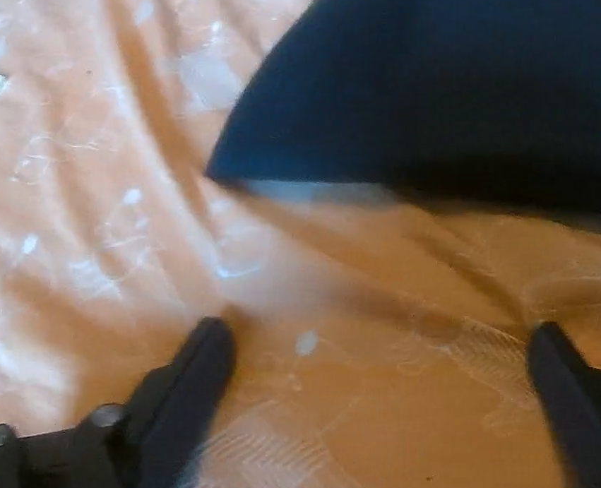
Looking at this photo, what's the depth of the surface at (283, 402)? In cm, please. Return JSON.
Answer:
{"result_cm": 12.0}
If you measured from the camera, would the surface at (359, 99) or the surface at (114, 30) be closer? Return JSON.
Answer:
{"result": "surface at (359, 99)"}
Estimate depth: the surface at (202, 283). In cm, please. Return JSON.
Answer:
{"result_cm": 14.2}
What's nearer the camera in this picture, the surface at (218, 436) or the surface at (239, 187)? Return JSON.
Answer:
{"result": "surface at (218, 436)"}
